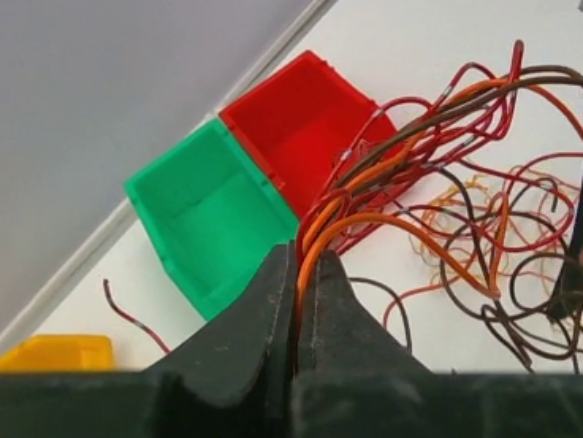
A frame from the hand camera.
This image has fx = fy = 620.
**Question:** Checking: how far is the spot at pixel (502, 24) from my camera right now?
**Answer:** 66.7 centimeters

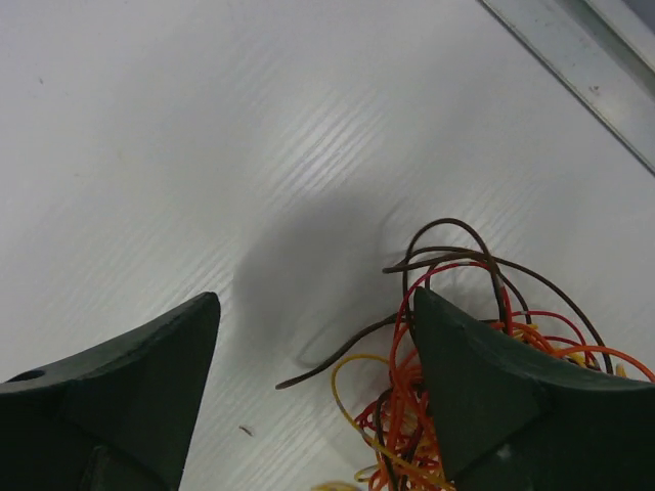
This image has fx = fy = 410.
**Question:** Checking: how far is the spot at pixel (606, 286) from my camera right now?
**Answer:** 17.6 centimeters

